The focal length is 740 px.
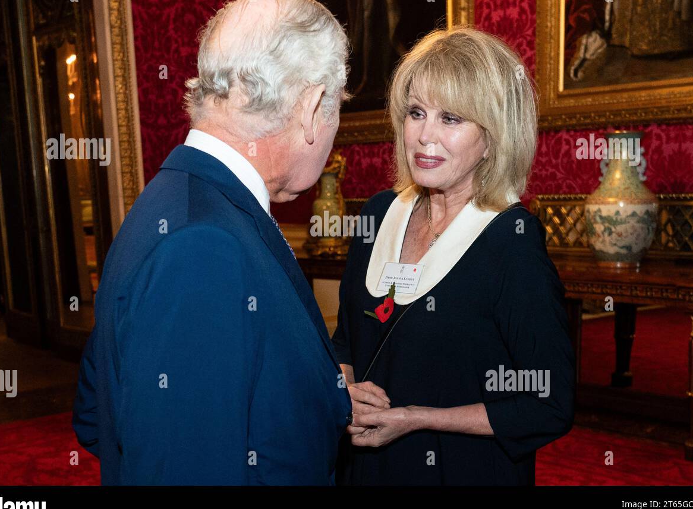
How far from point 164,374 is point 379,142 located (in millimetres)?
5076

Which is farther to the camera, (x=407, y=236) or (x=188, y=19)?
(x=188, y=19)

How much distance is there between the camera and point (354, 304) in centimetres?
203

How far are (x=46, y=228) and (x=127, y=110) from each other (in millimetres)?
1770

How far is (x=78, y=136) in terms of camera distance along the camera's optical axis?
6199 millimetres

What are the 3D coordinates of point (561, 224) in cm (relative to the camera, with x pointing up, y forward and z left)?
(20, 482, -141)

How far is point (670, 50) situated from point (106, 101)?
4030 mm

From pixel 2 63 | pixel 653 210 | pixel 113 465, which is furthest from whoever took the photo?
pixel 2 63

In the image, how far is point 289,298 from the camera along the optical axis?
111cm

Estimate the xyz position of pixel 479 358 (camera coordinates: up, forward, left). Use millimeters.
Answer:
(-252, 1786, -323)

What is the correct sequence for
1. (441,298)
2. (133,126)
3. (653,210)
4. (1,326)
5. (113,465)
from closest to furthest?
1. (113,465)
2. (441,298)
3. (653,210)
4. (133,126)
5. (1,326)

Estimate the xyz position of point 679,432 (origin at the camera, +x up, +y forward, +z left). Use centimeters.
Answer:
(-101, 416, -188)

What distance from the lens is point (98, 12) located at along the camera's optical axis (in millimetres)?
5646

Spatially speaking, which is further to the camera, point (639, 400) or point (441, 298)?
point (639, 400)

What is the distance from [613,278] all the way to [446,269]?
2272mm

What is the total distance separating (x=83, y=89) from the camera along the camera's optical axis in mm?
6012

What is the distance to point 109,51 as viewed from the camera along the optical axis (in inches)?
222

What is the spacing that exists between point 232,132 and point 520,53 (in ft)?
13.9

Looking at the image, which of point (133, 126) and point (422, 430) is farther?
point (133, 126)

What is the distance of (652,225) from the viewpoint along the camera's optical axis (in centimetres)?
397

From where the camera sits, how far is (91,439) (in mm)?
1472

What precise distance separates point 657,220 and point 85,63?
446cm

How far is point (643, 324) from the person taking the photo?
4287 millimetres
